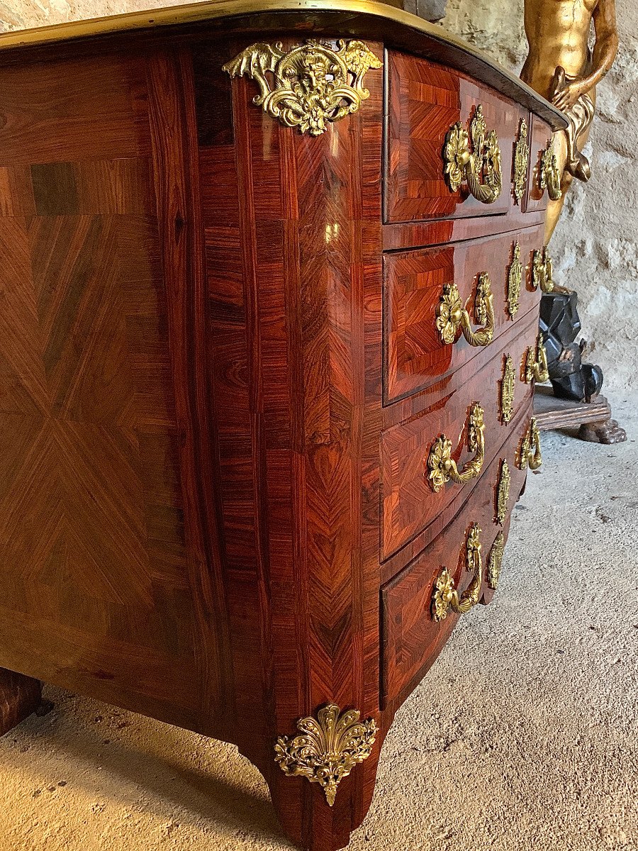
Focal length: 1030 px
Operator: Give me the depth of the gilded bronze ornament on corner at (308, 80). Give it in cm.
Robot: 103.2
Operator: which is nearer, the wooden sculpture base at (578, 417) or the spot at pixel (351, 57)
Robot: spot at pixel (351, 57)
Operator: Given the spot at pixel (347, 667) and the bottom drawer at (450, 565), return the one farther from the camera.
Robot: bottom drawer at (450, 565)
